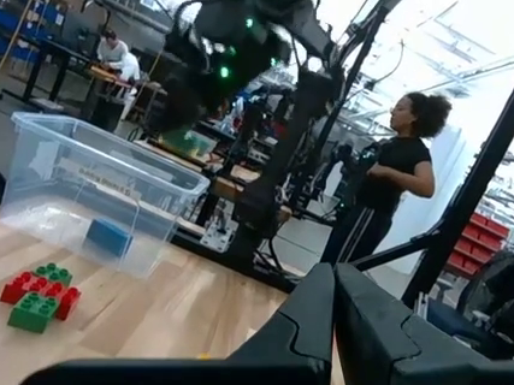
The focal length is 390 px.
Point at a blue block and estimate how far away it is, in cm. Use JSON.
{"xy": [111, 240], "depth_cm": 54.0}
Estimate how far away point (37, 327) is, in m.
0.370
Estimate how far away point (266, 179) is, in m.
0.749
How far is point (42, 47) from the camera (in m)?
4.166
